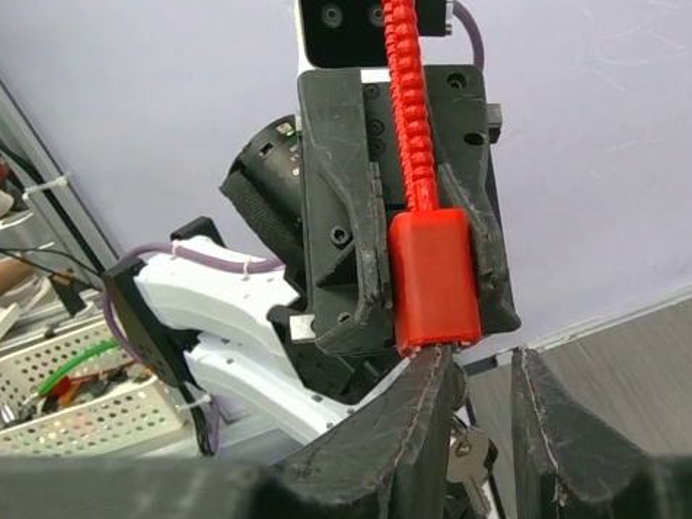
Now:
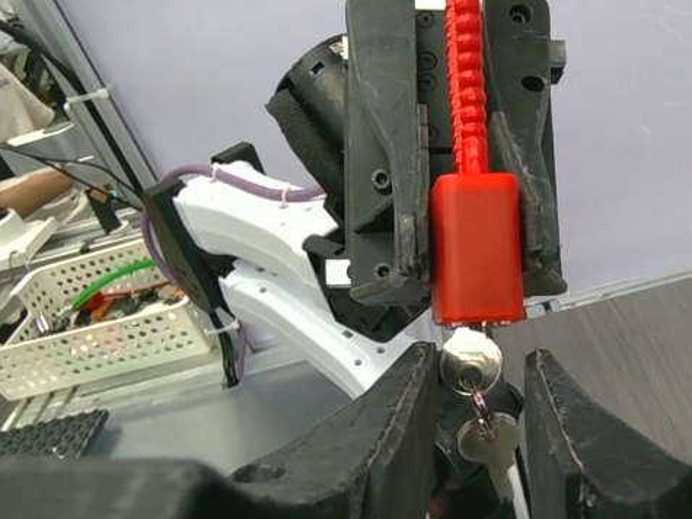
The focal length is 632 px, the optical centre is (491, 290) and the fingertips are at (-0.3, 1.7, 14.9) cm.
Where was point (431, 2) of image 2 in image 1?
[376, 76]
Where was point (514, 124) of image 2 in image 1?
[460, 172]
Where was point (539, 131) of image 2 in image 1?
[483, 177]
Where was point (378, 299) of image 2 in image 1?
[344, 345]
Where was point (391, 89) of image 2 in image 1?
[344, 151]
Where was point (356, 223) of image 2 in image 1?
[317, 277]
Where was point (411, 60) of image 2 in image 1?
[361, 125]
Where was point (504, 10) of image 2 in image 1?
[443, 79]
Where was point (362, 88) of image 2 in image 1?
[316, 151]
